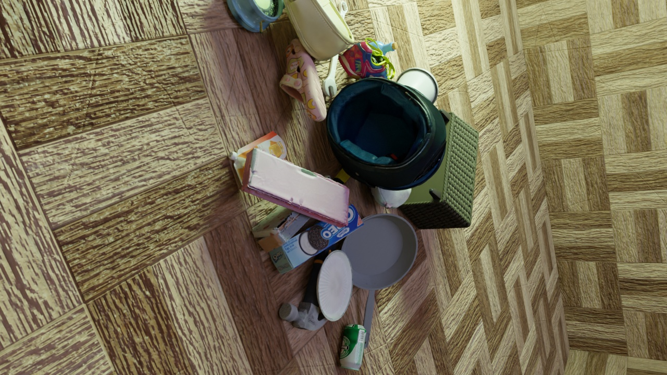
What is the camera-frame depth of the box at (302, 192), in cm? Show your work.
Opposite edges: (244, 167), (348, 209)
Actual size parallel to the image plane ≈ 21.6 cm
Apparent size = √((348 − 244)² + (209 − 167)²) = 112 px
Focal length ≈ 480 px
Depth = focal length × actual size ÷ apparent size = 480 × 21.6 ÷ 112 = 92.6 cm
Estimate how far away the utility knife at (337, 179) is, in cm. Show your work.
Opposite edges: (316, 172), (348, 206)
Actual size parallel to the image plane ≈ 10.9 cm
Apparent size = √((348 − 316)² + (206 − 172)²) = 47 px
Depth = focal length × actual size ÷ apparent size = 480 × 10.9 ÷ 47 = 111.3 cm
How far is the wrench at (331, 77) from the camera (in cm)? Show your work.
Opposite edges: (341, 1), (328, 98)
Actual size parallel to the image plane ≈ 24.4 cm
Apparent size = √((341 − 328)² + (98 − 1)²) = 98 px
Depth = focal length × actual size ÷ apparent size = 480 × 24.4 ÷ 98 = 119.5 cm
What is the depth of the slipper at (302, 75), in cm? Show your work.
Opposite edges: (292, 40), (318, 121)
Actual size parallel to the image plane ≈ 18.2 cm
Apparent size = √((318 − 292)² + (121 − 40)²) = 85 px
Depth = focal length × actual size ÷ apparent size = 480 × 18.2 ÷ 85 = 102.8 cm
